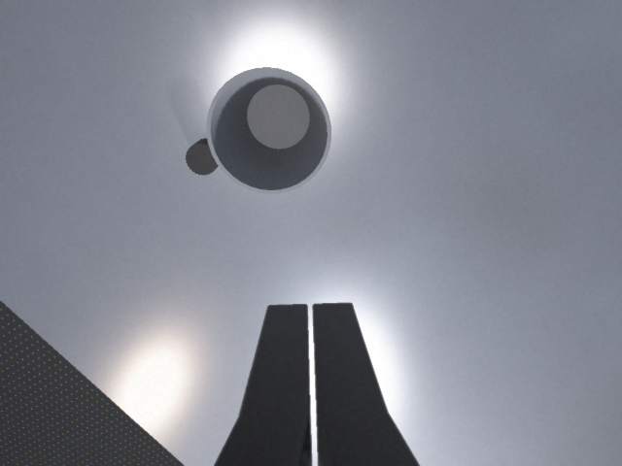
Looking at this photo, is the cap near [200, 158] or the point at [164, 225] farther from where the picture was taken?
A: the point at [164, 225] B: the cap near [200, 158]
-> A
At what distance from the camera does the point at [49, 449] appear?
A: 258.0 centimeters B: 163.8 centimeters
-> B
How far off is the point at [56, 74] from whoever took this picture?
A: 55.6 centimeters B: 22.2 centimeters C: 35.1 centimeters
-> C
